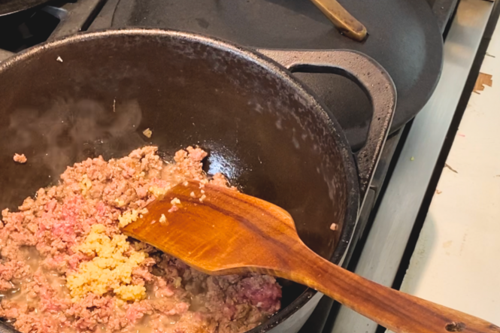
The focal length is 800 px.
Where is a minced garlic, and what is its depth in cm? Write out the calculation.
Pixel: (107, 267)
Edges: (77, 249), (146, 292)
Span in the image = √((146 − 77)² + (292 − 249)²) = 81 px
Actual span ≈ 5.5 cm
Depth = focal length × actual span ÷ span in the image = 800 × 5.5 ÷ 81 = 54.3 cm
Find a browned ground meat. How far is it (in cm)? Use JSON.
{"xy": [105, 315], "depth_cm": 52.8}
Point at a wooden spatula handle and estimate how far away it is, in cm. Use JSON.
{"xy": [402, 310], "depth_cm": 39.5}
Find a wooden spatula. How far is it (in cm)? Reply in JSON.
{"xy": [285, 255], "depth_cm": 45.9}
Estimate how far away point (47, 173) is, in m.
0.61
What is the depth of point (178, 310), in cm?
53.1
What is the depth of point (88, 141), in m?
0.61
